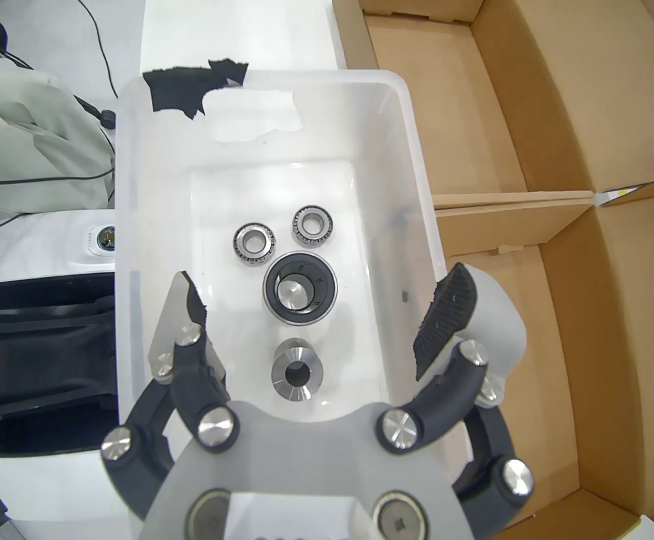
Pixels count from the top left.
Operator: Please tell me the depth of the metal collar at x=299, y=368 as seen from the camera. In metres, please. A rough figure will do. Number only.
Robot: 0.18
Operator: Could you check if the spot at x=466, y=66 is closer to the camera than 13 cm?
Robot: no
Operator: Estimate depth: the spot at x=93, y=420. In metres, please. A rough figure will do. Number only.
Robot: 0.43
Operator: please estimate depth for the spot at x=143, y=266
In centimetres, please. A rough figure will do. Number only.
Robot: 15
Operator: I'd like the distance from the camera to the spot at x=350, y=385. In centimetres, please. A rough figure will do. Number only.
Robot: 22
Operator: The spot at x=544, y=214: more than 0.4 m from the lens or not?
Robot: no
